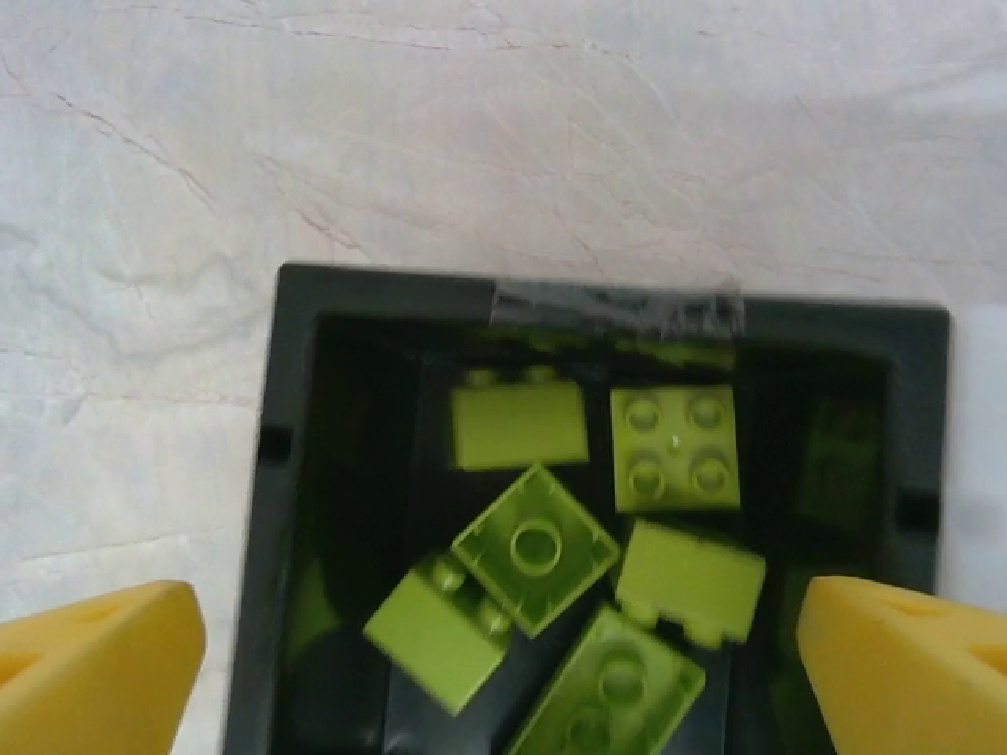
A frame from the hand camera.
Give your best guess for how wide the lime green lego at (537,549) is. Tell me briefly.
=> About 3.2 centimetres.
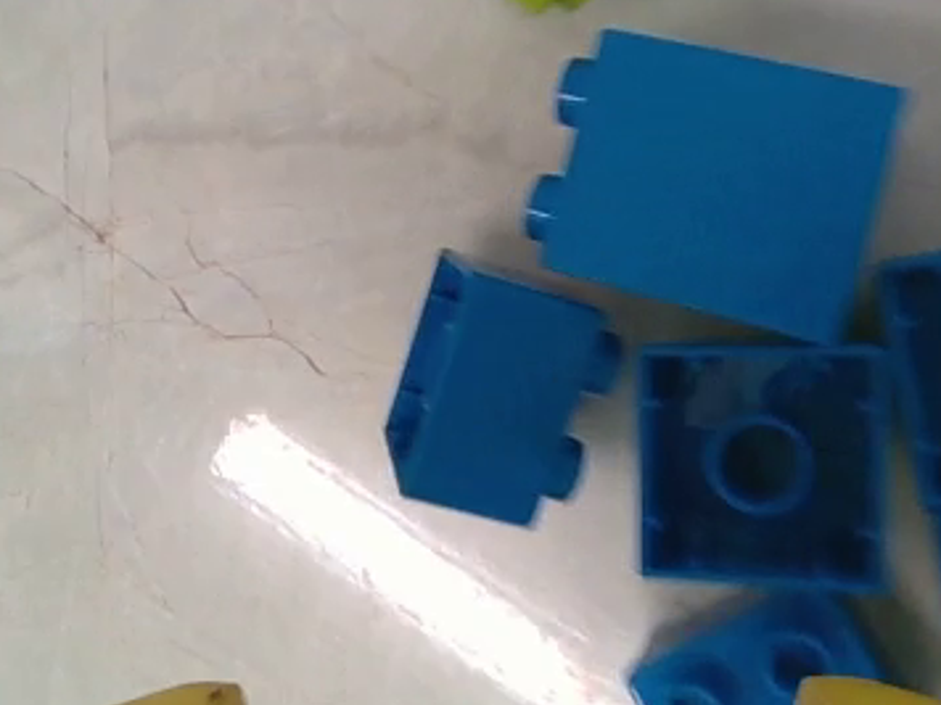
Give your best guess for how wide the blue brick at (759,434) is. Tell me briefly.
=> About 3.1 centimetres.
